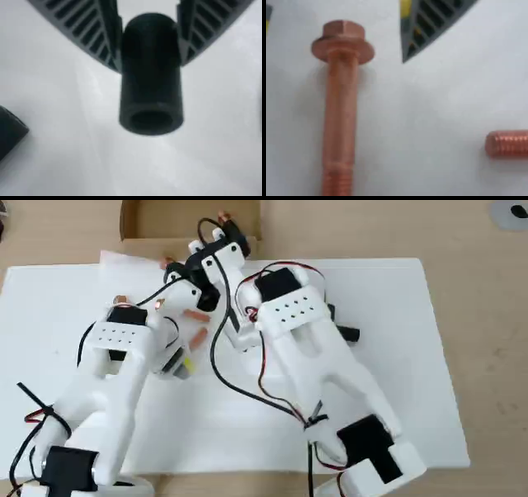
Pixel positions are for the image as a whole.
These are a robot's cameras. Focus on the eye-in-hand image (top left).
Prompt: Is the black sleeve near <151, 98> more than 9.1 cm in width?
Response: No

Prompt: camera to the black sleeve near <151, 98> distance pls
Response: About 10.2 cm

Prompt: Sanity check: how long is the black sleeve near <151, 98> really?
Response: About 8.0 cm

